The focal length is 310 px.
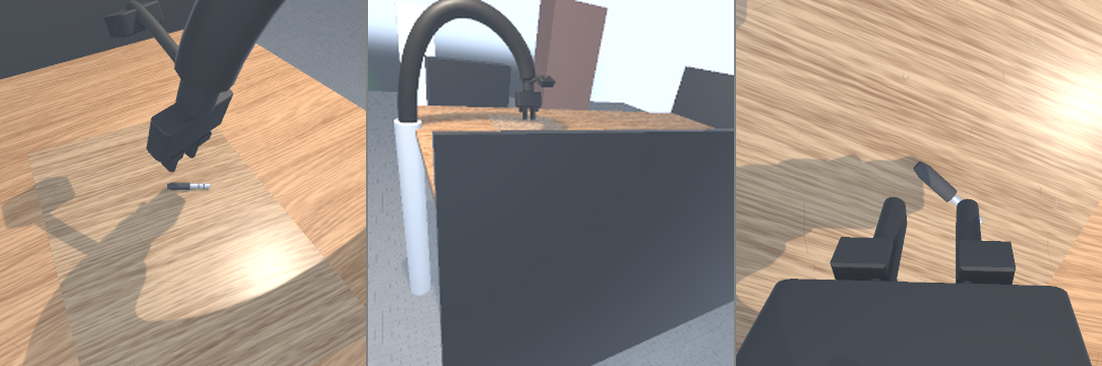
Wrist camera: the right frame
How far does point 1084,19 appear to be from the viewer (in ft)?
0.572

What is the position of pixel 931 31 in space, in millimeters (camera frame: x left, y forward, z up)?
(-9, 186, 92)

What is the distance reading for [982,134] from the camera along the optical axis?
0.205m

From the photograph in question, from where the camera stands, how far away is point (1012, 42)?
183 mm

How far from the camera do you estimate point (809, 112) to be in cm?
21.1

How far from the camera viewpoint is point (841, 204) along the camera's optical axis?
23.4 cm

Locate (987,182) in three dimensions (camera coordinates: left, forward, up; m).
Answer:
(-0.050, 0.217, 0.000)

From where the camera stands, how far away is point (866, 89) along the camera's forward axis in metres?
0.202

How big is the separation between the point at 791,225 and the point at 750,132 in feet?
0.237

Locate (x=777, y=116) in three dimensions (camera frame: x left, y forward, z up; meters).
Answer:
(0.093, 0.214, 0.044)

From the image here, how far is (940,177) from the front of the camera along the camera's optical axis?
0.693 feet

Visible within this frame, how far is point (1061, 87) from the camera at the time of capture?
0.620 ft

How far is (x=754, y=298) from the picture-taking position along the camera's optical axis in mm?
273
